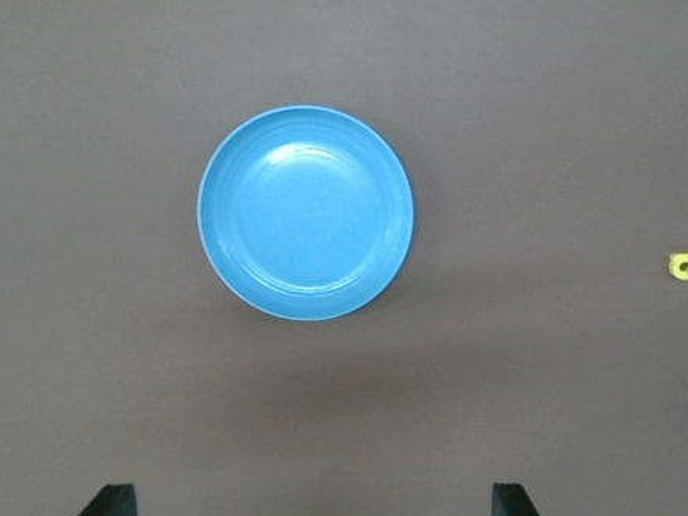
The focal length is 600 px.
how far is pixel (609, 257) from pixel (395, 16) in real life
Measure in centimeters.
About 30.2 centimeters
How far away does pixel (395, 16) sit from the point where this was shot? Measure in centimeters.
About 54.0 centimeters
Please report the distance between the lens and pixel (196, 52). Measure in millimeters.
About 552 millimeters
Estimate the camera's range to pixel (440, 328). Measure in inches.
About 23.2 inches
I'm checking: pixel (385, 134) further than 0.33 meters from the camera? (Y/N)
Y
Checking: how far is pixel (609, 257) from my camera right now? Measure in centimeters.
About 57.2 centimeters
